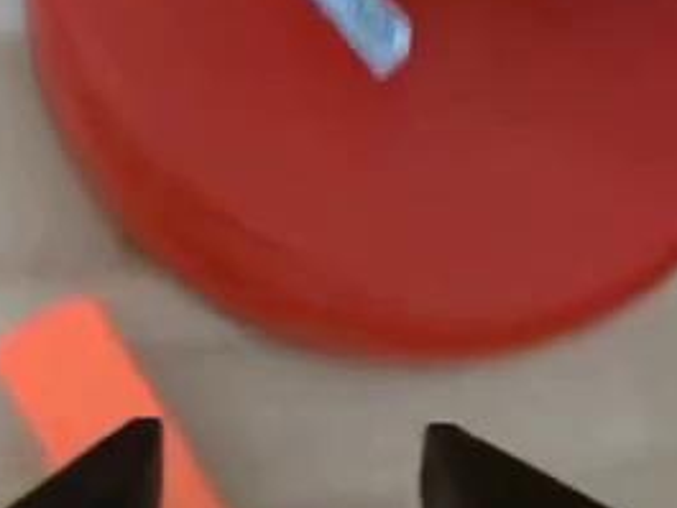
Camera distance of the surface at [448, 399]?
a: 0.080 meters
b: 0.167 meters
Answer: b
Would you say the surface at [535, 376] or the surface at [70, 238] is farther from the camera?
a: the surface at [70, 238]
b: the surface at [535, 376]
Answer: b
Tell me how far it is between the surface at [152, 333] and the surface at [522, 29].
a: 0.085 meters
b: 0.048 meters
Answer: a
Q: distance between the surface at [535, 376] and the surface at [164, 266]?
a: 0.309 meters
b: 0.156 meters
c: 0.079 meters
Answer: c
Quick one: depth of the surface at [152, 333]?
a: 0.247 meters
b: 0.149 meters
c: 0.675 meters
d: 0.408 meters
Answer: b
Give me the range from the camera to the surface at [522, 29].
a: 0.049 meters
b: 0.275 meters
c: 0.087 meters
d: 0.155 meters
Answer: d
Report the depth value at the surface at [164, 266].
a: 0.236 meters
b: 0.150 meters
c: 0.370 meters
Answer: b
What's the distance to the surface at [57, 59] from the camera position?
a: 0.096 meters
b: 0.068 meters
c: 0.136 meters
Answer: c
